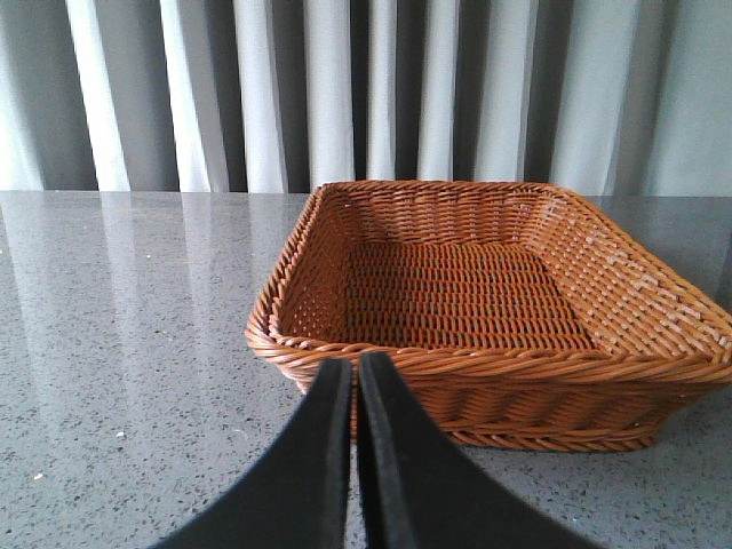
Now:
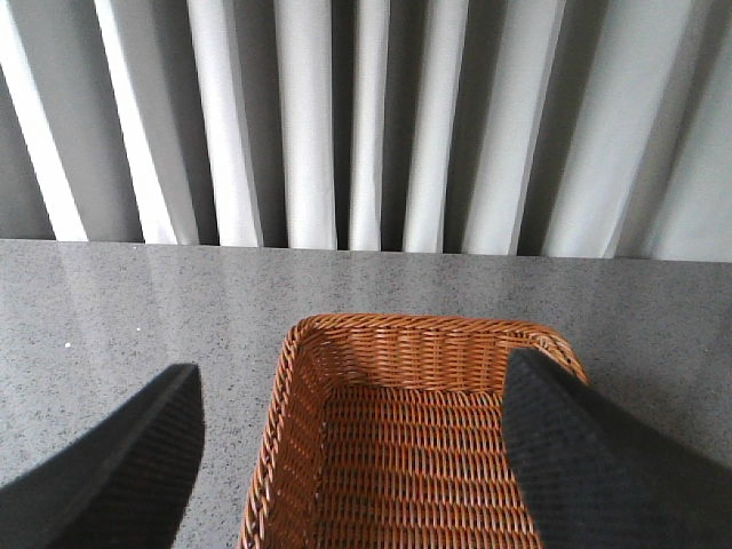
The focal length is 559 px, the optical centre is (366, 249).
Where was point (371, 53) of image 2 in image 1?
[384, 2]
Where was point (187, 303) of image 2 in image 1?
[219, 218]
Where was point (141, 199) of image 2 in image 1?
[180, 148]
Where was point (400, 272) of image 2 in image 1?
hidden
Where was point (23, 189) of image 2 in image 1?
[74, 151]
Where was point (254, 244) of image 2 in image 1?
[280, 189]
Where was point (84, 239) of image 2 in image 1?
[125, 188]
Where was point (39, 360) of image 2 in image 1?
[85, 242]
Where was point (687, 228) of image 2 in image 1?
[677, 162]
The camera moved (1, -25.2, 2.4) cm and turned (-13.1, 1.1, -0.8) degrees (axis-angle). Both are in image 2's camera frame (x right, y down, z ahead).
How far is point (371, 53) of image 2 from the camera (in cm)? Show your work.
Match in image 1: (384, 2)
Lens distortion: small
Without the rotation = (384, 2) rotated by (13.1, -1.1, 0.8) degrees = (380, -171)
Shift in y = -171 - 53 = -224 px
Pixels from centre = -171 - 249 = -420 px
Depth = (focal length * move down - pixels from centre * move ahead) / shift = (559 * (-25.2) - (-420) * 2.4) / (-224) = (-14086.8 - (-1008)) / (-224) = -13078.8 / (-224) = 58.4 cm
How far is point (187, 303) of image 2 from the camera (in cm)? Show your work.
Match in image 1: (219, 218)
Lens distortion: small
Without the rotation = (219, 218) rotated by (13.1, -1.1, 0.8) degrees = (203, 83)
Shift in y = 83 - 303 = -220 px
Pixels from centre = 83 - 249 = -166 px
Depth = (focal length * move down - pixels from centre * move ahead) / shift = (559 * (-25.2) - (-166) * 2.4) / (-220) = (-14086.8 - (-398.4)) / (-220) = -13688.4 / (-220) = 62.2 cm
